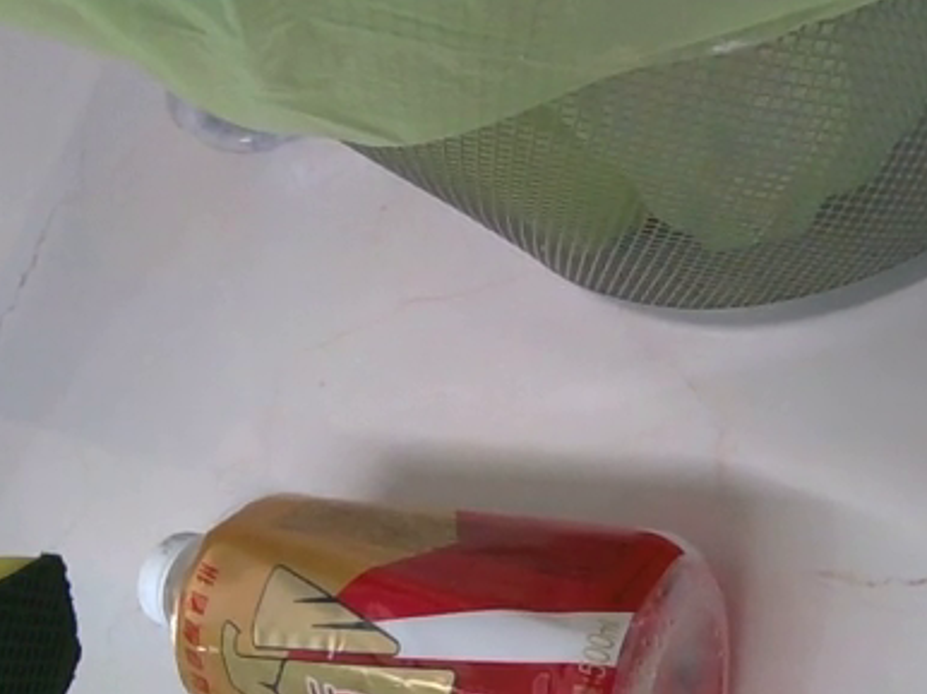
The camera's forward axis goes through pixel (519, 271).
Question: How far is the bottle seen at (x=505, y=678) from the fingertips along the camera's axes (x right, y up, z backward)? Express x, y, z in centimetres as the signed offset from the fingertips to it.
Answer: (-0.4, -5.0, -9.9)

